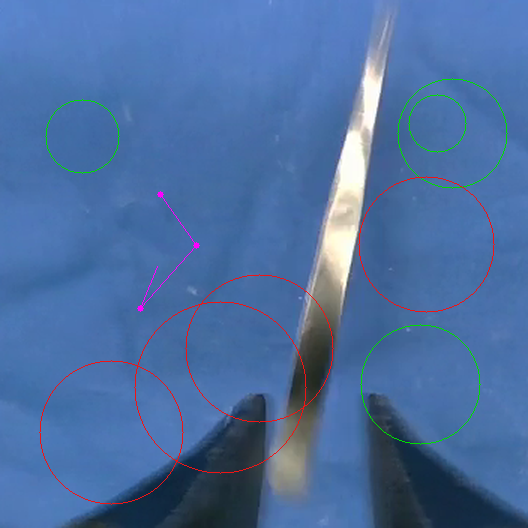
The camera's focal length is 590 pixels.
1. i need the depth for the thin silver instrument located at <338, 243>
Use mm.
186
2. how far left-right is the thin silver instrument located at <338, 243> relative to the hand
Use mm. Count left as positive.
-5
